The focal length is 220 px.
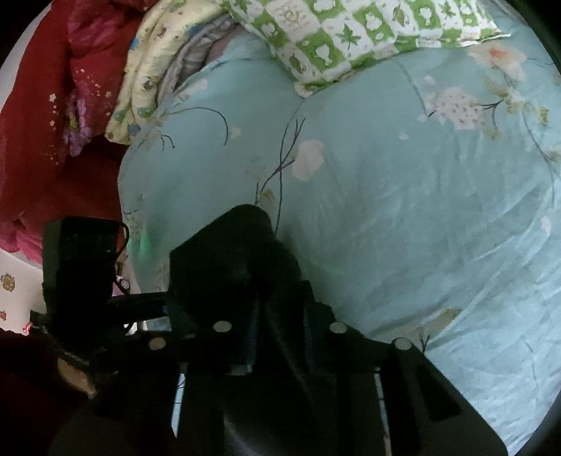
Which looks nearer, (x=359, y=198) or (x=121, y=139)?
(x=359, y=198)

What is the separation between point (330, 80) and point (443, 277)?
21.9 cm

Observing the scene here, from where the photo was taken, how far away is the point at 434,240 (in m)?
0.098

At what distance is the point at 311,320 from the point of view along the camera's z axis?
87mm

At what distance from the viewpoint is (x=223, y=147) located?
219 millimetres

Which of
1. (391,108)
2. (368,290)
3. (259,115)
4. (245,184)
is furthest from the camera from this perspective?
(259,115)

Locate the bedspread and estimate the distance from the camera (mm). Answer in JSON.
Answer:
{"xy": [403, 210], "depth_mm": 113}

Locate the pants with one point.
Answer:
(245, 253)

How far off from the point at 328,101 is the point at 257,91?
0.345ft

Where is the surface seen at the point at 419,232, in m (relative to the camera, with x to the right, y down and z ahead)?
(0.080, 0.000, 0.104)

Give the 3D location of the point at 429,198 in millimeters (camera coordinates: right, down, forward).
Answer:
(90, -20, 105)

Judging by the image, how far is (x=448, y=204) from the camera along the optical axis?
0.097m

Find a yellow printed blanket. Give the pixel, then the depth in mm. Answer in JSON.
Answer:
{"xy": [151, 70], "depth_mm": 201}

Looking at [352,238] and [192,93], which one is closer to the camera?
[352,238]

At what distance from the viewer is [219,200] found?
0.194 meters

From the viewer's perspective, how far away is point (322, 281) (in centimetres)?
12.9

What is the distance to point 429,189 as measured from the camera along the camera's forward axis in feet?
0.348

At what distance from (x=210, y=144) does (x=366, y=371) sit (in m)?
0.244

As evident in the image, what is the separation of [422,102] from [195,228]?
23.4 centimetres

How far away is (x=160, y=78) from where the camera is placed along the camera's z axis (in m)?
0.223
